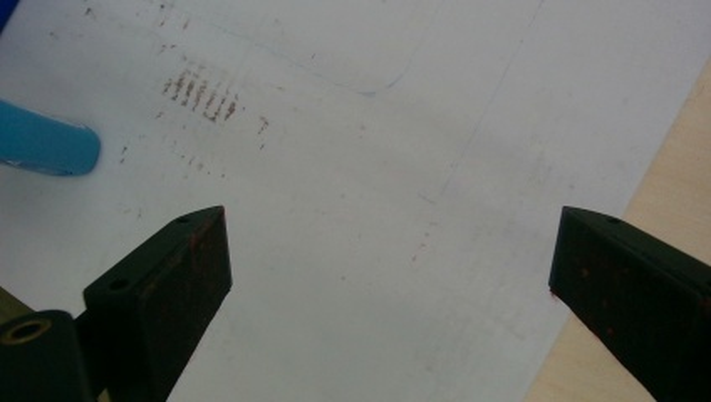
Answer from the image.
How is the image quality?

The image is a bit soft and grainy, with dull but even lighting.

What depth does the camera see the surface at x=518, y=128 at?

The surface at x=518, y=128 appears at a camera distance of 33.9cm.

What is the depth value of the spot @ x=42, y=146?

The depth of the spot @ x=42, y=146 is 32.5cm.

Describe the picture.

Two dark gripper fingers are spread over a smudged white surface with faint lines, with a rounded blue object at the left edge and pale wood at the right.

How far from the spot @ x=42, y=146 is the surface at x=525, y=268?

The actual distance between the surface at x=525, y=268 and the spot @ x=42, y=146 is close to 44.8cm.

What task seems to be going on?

The open gripper is held over a mostly bare white surface, but the photo doesn't show what task it's doing.

